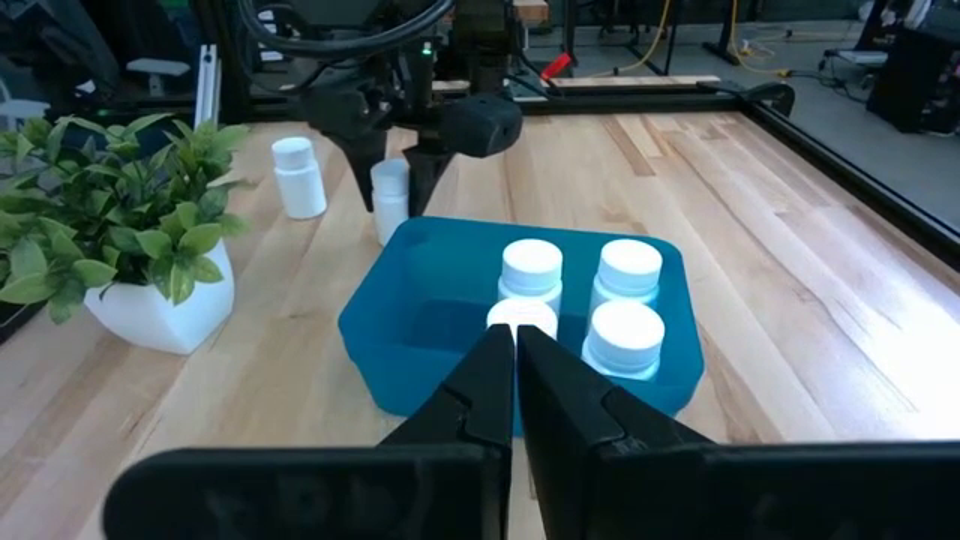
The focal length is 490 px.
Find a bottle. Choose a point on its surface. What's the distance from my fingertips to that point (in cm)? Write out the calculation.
Where the fingertips would meet: pixel (523, 349), depth ≈ 10.9 cm
Bottle: pixel (627, 330), depth ≈ 23.4 cm
Forward = object depth − fingertip depth = 23.4 − 10.9 = 12.5 cm
Right of the fingertips ≈ 6.2 cm
Down from the fingertips ≈ 1.2 cm
Distance = √(forward² + right² + down²) = √(12.5² + 6.2² + 1.2²) = 14.0 cm
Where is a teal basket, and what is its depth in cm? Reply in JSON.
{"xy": [422, 302], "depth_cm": 35.8}
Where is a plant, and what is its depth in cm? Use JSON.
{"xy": [122, 219], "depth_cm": 27.3}
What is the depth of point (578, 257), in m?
0.321
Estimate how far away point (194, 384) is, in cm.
31.2
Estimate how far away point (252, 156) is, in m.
0.606
